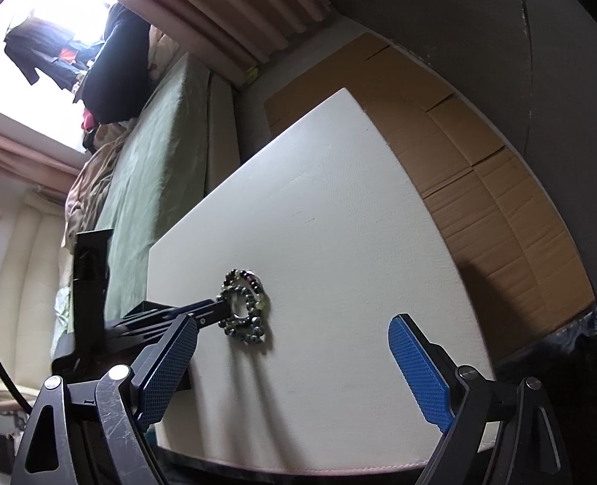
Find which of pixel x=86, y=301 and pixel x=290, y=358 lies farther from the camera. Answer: pixel x=290, y=358
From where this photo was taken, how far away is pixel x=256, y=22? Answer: 108.7 cm
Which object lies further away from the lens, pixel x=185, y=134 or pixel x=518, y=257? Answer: pixel x=185, y=134
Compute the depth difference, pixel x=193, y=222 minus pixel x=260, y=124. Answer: -81.6 cm
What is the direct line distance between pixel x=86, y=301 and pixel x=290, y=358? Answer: 17.0 cm
